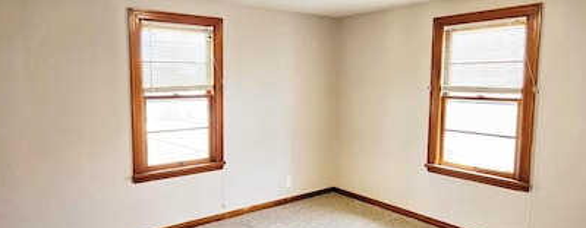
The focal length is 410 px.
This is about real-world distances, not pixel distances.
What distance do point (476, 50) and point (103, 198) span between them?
11.1ft

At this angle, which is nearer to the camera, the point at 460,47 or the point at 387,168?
the point at 460,47

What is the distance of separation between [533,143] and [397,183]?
1417 millimetres

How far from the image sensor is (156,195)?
3.65 m

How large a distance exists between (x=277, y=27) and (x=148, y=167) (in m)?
1.91

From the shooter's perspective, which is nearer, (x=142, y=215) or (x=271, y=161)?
(x=142, y=215)

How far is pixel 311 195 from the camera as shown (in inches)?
192

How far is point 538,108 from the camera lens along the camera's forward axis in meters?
3.21

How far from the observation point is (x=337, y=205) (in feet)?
15.1

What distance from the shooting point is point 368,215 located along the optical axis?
168 inches

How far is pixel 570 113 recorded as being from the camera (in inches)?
120

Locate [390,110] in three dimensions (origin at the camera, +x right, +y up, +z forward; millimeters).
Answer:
(1010, 38, 4316)

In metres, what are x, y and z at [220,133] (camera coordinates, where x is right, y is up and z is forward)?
(-0.70, -0.19, 4.01)

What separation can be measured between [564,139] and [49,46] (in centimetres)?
385

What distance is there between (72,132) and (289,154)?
2231mm

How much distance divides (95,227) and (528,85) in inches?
142

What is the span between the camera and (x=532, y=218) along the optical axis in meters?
3.29

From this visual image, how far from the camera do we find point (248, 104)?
165 inches

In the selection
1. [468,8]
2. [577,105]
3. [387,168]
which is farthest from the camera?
[387,168]

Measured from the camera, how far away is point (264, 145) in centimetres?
440

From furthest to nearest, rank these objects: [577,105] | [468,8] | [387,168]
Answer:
[387,168], [468,8], [577,105]

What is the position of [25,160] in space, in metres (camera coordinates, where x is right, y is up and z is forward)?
(-1.93, -0.33, 2.97)
